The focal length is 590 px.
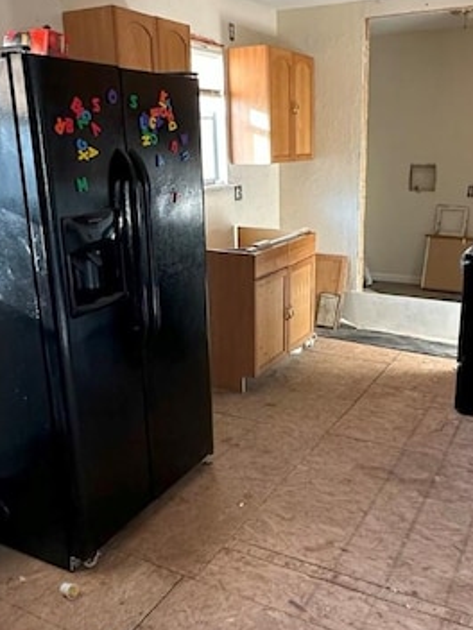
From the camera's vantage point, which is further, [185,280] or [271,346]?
[271,346]

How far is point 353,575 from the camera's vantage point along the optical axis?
7.00 ft

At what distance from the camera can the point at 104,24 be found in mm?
2842

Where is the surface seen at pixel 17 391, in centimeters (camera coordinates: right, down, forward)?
(-77, 27, 213)

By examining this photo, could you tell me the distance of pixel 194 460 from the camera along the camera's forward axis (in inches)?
111

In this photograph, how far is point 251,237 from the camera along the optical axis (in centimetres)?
457

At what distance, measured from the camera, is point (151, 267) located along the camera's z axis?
2313 millimetres

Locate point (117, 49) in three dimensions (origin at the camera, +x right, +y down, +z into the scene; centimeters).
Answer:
(-56, -126, 287)

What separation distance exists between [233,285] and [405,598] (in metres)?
2.13

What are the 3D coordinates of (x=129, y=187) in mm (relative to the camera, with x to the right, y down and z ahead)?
(-387, -467, 2199)

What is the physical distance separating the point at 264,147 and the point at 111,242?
246 centimetres

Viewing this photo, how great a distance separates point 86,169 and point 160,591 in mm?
1494

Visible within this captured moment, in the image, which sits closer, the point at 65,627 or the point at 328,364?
the point at 65,627

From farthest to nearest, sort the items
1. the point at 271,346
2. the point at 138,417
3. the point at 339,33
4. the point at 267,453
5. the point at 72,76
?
the point at 339,33 > the point at 271,346 > the point at 267,453 > the point at 138,417 > the point at 72,76

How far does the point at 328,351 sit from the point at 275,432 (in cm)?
137

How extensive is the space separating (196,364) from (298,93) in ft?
9.16

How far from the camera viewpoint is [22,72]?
1.81m

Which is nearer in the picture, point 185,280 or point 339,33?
point 185,280

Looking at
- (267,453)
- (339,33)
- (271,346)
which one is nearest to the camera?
(267,453)

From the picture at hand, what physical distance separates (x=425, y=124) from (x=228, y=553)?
18.4 ft

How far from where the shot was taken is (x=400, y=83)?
21.5 feet

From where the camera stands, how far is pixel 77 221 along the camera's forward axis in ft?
6.61

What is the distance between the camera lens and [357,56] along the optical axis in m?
4.68
